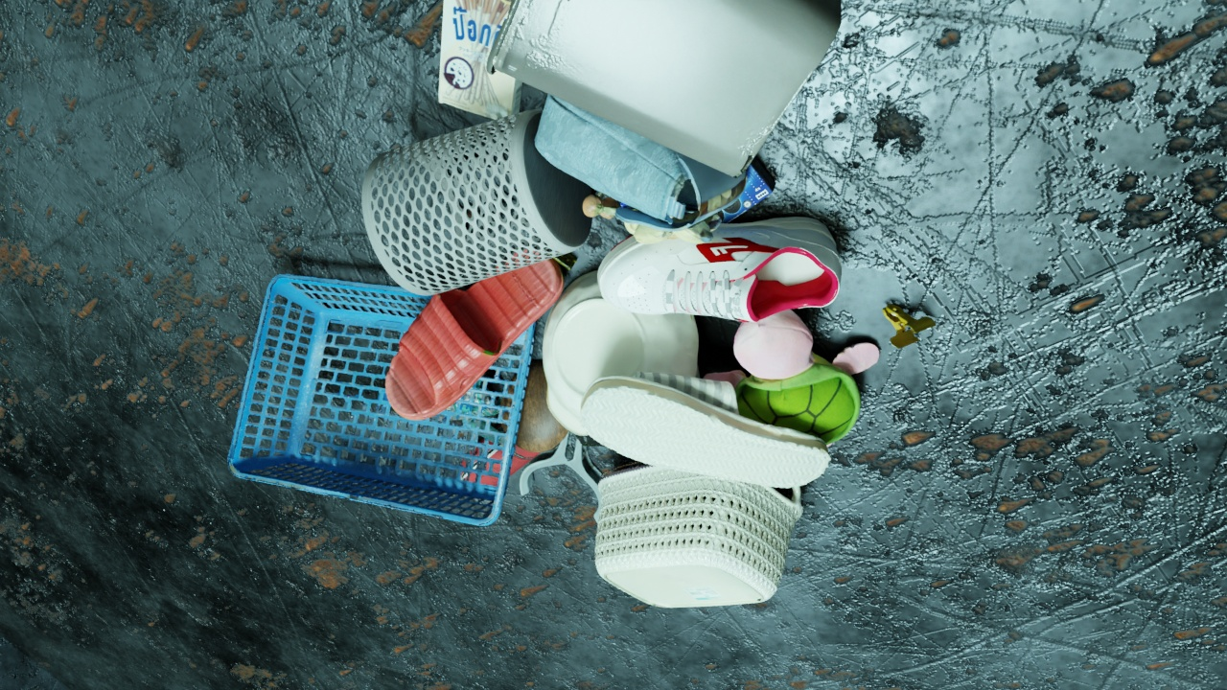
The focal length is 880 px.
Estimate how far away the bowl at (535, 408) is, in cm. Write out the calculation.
Edge pixels: (539, 361), (523, 449)
Physical span across the line of sight ≈ 11.0 cm
Apparent span = √((539 - 523)² + (449 - 361)²) = 89 px
Depth = focal length · physical span / apparent span = 880 · 11.0 / 89 = 108.8 cm
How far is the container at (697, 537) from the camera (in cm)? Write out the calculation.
Edge pixels: (594, 516), (800, 516)
Physical span across the line of sight ≈ 24.6 cm
Apparent span = 800 - 594 = 206 px
Depth = focal length · physical span / apparent span = 880 · 24.6 / 206 = 105.1 cm
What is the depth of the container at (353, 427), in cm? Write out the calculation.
Edge pixels: (246, 373), (518, 428)
Physical span across the line of sight ≈ 33.7 cm
Apparent span = √((518 - 246)² + (428 - 373)²) = 278 px
Depth = focal length · physical span / apparent span = 880 · 33.7 / 278 = 106.7 cm
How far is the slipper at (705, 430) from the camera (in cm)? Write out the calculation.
Edge pixels: (581, 404), (828, 451)
Physical span across the line of sight ≈ 26.0 cm
Apparent span = √((828 - 581)² + (451 - 404)²) = 251 px
Depth = focal length · physical span / apparent span = 880 · 26.0 / 251 = 91.2 cm
